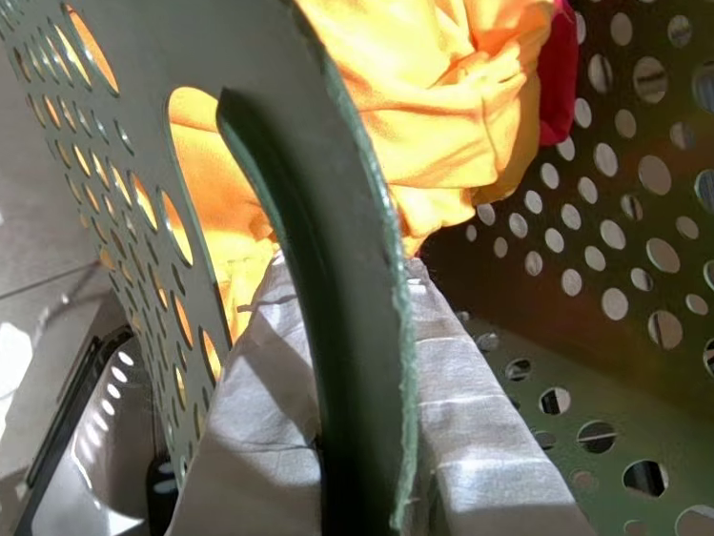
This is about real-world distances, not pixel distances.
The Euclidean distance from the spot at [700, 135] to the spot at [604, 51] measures 0.04 m.
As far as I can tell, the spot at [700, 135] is 0.20 m from the camera.
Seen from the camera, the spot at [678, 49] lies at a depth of 0.20 m.
